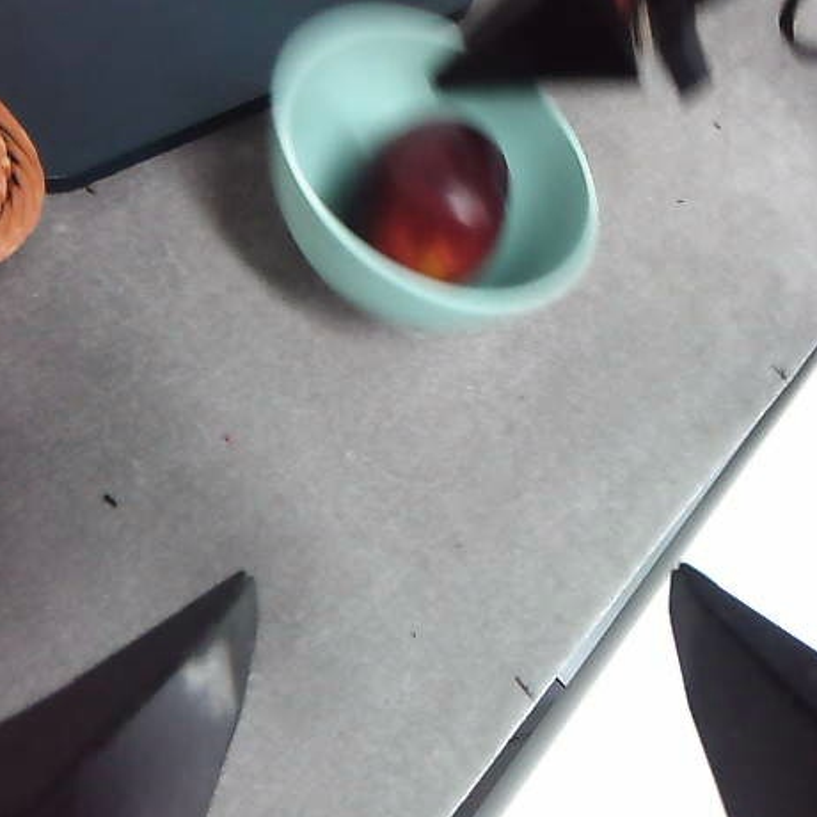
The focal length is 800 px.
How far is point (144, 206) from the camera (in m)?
0.313
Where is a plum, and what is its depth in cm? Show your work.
Location: (434, 201)
Endpoints: (377, 165), (499, 230)
Apparent span = sqrt((499 - 377)^2 + (230 - 165)^2) = 138 px
True span ≈ 5.2 cm
Distance from the camera = focal length * true span / apparent span = 800 * 5.2 / 138 = 30.1 cm
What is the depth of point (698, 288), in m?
0.417
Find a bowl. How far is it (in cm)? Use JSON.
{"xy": [329, 221], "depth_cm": 26.6}
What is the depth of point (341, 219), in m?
0.315
